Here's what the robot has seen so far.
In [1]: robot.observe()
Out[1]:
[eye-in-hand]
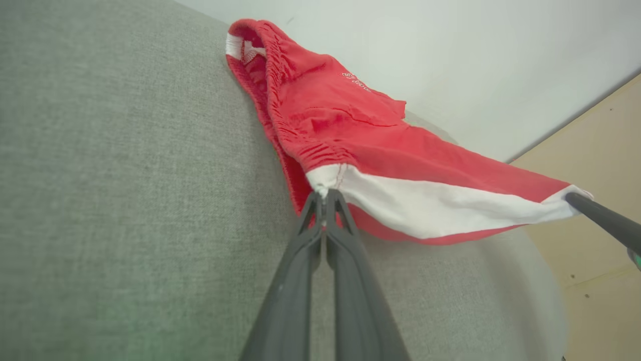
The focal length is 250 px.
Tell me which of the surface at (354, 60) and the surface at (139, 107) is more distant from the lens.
surface at (354, 60)
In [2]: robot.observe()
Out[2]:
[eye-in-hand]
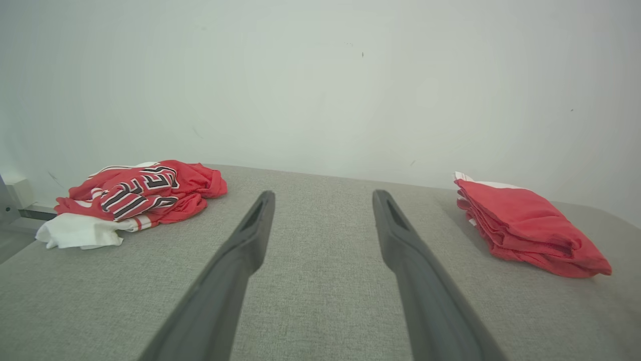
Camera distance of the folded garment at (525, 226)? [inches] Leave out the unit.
11.7
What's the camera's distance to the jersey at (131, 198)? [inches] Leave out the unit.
10.7
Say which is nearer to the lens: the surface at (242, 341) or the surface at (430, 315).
surface at (430, 315)
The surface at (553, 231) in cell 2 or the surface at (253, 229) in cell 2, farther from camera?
surface at (553, 231) in cell 2
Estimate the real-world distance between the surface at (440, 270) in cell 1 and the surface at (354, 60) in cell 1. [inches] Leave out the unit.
19.6
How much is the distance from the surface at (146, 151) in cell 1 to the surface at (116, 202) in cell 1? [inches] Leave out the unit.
1.3
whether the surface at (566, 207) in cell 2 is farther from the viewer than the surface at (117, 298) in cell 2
Yes
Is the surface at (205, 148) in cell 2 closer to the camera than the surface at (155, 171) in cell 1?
No
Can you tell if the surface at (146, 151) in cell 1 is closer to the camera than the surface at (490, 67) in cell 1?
Yes
